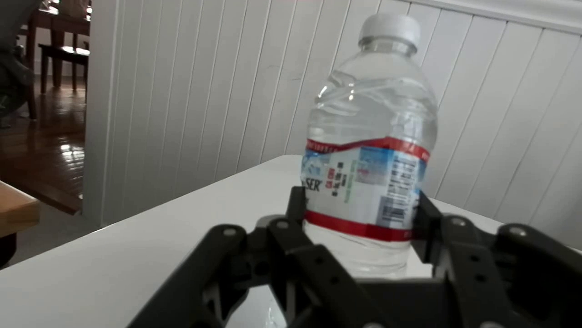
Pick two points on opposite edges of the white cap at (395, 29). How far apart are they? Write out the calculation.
Real size ≈ 2.7 cm
Endpoints: (362, 25), (419, 32)
Apparent size = √((419 − 362)² + (32 − 25)²) = 57 px
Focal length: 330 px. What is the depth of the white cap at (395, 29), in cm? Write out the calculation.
Depth = focal length × real size / apparent size = 330 × 2.7 / 57 = 15.6 cm
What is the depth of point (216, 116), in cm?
121.2
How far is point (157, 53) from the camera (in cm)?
124.8
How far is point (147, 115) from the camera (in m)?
1.32
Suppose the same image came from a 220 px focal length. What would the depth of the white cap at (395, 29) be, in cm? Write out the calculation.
Depth = focal length × real size / apparent size = 220 × 2.7 / 57 = 10.4 cm
